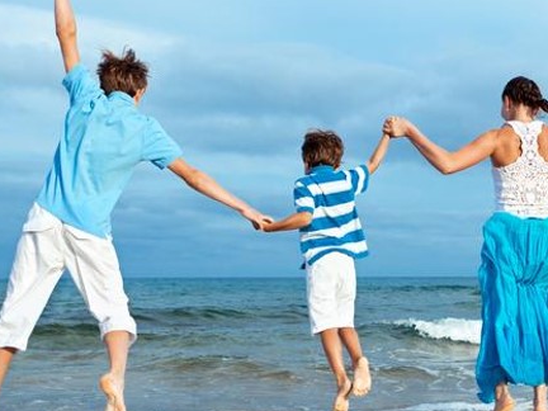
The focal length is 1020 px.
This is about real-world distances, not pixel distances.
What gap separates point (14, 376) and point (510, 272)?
28.8 ft

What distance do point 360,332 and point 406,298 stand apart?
12604 millimetres

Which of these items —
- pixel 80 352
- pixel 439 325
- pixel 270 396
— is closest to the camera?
pixel 270 396

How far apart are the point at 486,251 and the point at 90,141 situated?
261cm

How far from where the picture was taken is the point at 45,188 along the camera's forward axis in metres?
6.02

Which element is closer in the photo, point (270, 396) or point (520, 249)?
point (520, 249)

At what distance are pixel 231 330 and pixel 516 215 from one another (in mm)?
14571

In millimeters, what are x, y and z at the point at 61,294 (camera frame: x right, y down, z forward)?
(-6282, 2648, 31396)

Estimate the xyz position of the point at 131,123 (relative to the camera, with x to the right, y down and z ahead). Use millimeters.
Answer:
(-828, -480, 6074)

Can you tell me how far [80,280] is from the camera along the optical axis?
6.08 m

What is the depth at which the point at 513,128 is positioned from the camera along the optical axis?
258 inches

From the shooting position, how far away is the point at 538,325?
656cm

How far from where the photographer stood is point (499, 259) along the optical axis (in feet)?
21.5

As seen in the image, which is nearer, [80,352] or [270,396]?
[270,396]

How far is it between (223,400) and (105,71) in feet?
19.6

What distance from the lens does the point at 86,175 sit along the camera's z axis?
5.97 meters

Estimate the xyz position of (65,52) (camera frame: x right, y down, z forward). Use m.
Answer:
(-1.26, -0.93, 6.33)

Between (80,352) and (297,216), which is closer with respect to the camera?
(297,216)

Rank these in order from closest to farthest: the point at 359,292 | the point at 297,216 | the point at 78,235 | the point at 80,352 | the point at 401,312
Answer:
1. the point at 78,235
2. the point at 297,216
3. the point at 80,352
4. the point at 401,312
5. the point at 359,292

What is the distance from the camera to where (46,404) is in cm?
1124

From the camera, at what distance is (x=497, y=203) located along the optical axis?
6649 mm

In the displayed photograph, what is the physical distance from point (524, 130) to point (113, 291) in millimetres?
2778

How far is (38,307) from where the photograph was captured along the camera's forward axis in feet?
19.9
